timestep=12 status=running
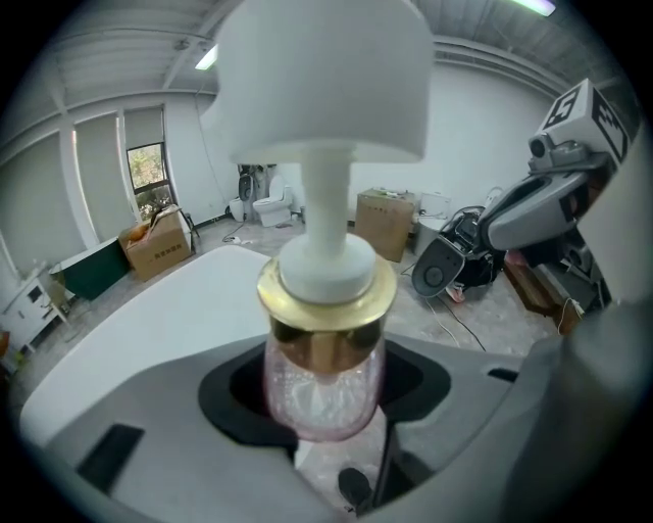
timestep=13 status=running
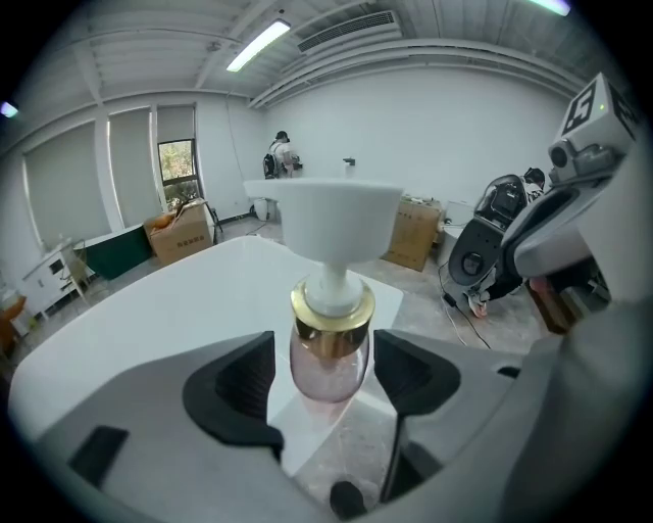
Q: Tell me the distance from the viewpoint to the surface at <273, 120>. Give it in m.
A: 2.79
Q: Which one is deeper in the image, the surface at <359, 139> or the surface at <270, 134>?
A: surface at <270, 134>
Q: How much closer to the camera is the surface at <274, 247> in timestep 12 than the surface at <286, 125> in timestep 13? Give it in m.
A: 0.73
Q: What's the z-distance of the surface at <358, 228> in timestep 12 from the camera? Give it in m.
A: 1.70
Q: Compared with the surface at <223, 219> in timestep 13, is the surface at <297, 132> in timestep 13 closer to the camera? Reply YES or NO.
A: YES.
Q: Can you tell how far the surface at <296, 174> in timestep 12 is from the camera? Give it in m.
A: 2.69
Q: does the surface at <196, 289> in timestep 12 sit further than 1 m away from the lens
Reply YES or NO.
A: NO.
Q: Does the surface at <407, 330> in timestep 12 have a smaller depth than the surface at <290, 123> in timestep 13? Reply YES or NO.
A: YES.
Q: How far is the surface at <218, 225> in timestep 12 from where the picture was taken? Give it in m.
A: 2.83
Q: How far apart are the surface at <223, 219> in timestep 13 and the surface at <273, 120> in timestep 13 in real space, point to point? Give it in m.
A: 2.60
